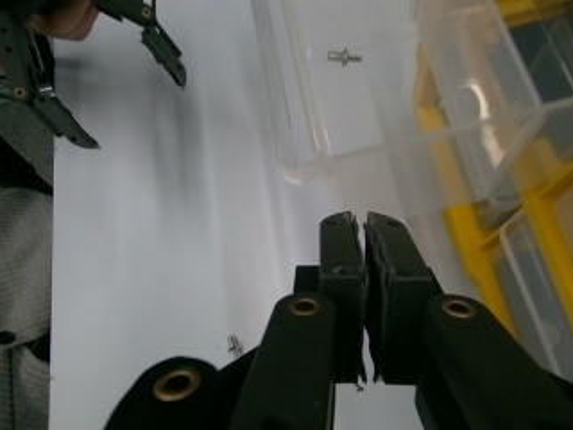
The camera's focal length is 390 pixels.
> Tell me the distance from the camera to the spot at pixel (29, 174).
56.1 centimeters
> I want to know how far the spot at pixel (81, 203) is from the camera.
35.9 centimeters
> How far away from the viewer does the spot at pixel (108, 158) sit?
37.2 centimeters
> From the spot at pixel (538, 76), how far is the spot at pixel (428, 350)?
20.5 centimeters
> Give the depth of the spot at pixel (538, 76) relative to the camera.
20.6 centimeters
